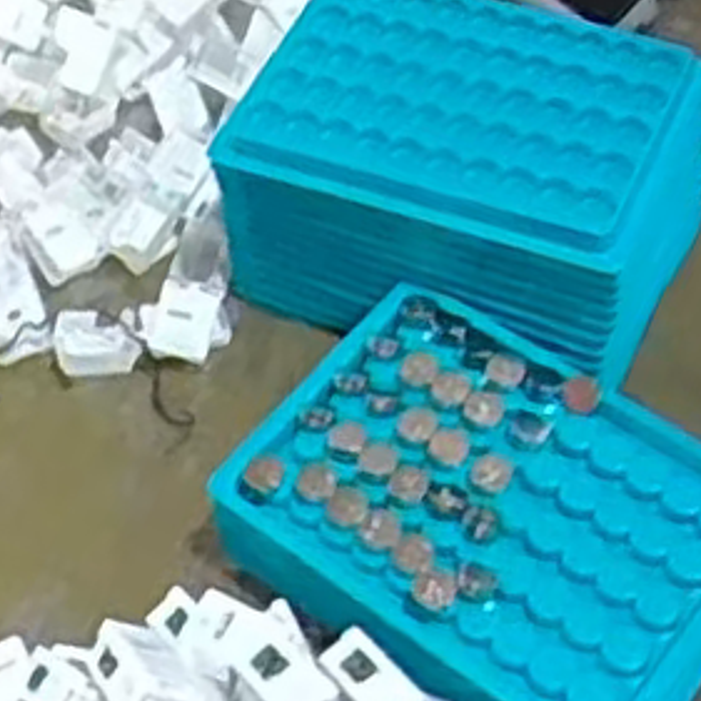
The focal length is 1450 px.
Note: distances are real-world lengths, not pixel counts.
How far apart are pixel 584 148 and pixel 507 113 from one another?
2.6 centimetres

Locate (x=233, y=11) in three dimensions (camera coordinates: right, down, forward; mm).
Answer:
(-43, -126, 538)

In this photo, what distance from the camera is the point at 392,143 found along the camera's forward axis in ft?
1.402

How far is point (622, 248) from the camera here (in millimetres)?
399

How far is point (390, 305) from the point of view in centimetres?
44.0

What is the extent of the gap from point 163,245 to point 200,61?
0.073 m

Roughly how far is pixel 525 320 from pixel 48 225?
0.171 metres

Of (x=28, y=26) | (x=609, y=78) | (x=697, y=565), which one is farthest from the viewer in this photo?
(x=28, y=26)

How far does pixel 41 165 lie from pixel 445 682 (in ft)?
0.785

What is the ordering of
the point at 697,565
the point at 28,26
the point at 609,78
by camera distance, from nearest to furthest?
the point at 697,565
the point at 609,78
the point at 28,26

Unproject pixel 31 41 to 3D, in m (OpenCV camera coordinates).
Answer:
(-0.119, -0.115, 0.540)

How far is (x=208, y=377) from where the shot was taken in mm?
465

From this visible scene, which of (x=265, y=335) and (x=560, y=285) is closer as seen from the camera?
(x=560, y=285)

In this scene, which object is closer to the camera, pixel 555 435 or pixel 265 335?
pixel 555 435

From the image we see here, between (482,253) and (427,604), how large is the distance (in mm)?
103

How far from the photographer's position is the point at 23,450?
1.501 feet

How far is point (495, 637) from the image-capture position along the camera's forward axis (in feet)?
1.233

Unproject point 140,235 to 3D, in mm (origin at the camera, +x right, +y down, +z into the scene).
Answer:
(-71, -39, 495)

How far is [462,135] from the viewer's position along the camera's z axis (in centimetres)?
42.7

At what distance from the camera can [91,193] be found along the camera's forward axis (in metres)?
0.507

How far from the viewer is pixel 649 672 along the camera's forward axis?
372 millimetres

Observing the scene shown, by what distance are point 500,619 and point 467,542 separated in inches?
0.90

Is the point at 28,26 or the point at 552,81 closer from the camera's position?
the point at 552,81
